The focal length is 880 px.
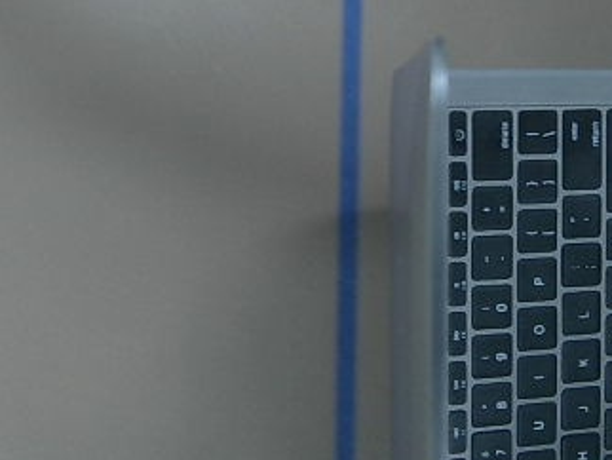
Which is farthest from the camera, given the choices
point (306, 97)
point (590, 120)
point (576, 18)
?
point (306, 97)

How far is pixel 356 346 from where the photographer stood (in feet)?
1.439

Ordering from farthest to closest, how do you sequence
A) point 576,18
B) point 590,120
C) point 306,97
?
point 306,97, point 576,18, point 590,120

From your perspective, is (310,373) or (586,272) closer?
(586,272)

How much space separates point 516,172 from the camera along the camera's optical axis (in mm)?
360

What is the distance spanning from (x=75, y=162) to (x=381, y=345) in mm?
186

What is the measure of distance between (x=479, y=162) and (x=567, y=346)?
3.41 inches

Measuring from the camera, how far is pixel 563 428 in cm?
37.4

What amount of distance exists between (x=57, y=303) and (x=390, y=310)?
0.174 m

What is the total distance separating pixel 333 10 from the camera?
17.33 inches

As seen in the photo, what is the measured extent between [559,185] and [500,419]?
0.101 metres

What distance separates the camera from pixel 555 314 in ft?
1.209

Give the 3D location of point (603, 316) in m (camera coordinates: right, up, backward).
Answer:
(0.126, -0.037, -0.371)

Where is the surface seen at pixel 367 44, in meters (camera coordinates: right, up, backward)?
(0.031, 0.093, -0.436)

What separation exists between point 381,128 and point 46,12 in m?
0.192

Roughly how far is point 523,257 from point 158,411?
0.673 feet

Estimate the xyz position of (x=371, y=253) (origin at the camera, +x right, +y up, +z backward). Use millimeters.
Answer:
(32, -12, -436)

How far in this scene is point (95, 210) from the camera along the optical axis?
469 mm

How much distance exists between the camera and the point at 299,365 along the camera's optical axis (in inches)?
17.50

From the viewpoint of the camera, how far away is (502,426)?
14.67 inches

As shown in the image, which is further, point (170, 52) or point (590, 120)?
point (170, 52)

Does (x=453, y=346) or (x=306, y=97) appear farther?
(x=306, y=97)

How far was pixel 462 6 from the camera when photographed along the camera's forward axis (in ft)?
1.397
